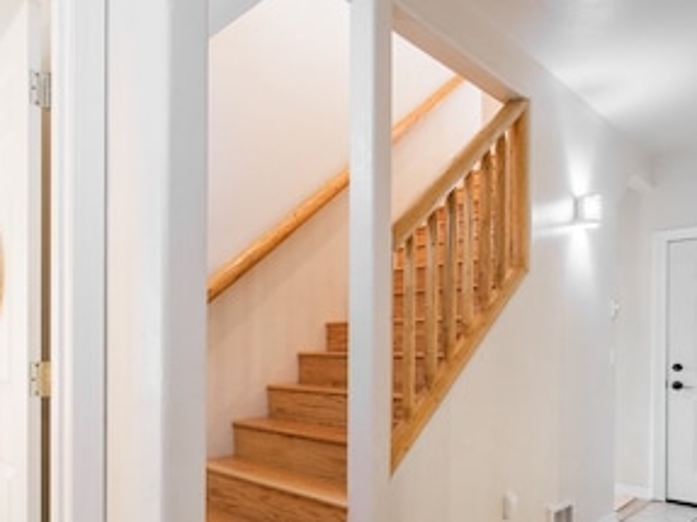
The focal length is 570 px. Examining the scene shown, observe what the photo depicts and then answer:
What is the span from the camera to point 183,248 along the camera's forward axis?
1142 millimetres

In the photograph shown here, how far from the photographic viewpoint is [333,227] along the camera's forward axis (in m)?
3.42

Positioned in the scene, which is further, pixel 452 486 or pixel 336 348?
pixel 336 348

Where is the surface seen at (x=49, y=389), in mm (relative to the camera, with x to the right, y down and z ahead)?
(-744, 315, 1258)

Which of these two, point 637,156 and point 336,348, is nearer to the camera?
point 336,348

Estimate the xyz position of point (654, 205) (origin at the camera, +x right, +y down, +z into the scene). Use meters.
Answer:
(2.14, -0.33, 5.00)

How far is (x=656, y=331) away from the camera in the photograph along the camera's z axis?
4.82m

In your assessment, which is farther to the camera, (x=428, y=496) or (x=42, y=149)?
(x=428, y=496)

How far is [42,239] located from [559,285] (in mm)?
2714

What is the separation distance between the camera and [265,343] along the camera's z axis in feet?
9.76

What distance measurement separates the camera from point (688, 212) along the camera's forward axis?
4.87 metres

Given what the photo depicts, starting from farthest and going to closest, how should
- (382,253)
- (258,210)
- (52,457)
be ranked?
(258,210), (382,253), (52,457)

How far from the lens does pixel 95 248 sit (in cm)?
125

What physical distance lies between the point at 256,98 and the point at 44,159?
1.71 metres

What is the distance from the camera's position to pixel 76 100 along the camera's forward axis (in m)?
1.27

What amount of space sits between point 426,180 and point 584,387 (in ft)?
5.41

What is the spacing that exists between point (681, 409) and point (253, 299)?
3.46 meters

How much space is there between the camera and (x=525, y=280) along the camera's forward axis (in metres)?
3.01

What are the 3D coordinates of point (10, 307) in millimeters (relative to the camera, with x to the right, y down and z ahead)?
(-907, 116, 1366)

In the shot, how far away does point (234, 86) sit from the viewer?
2.89 metres

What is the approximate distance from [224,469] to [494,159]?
1.89 metres

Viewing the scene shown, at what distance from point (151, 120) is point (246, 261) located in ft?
5.49

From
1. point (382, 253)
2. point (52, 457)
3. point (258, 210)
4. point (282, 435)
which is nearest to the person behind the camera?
point (52, 457)
